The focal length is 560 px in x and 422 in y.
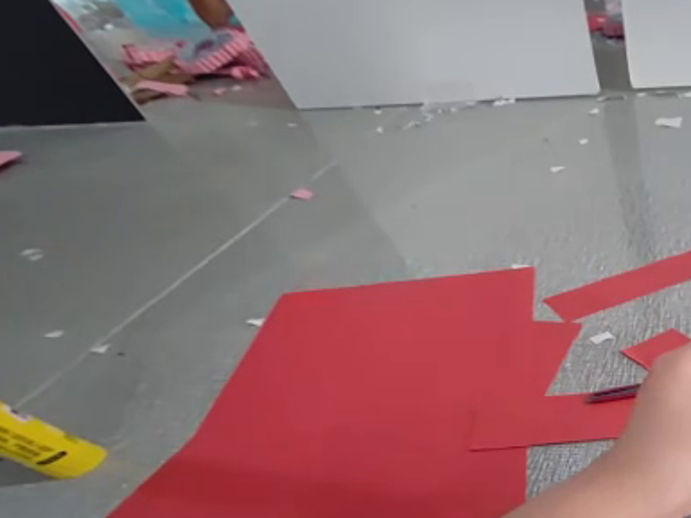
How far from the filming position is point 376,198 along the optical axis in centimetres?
70.8

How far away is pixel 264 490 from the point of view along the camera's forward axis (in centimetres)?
33.6

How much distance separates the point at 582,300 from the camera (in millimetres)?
417

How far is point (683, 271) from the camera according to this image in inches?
15.97

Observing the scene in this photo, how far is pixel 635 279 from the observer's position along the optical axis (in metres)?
0.417

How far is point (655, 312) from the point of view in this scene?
371 mm

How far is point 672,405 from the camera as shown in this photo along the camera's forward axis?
7.13 inches

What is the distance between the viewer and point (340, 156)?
0.864 meters

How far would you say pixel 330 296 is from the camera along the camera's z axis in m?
0.529
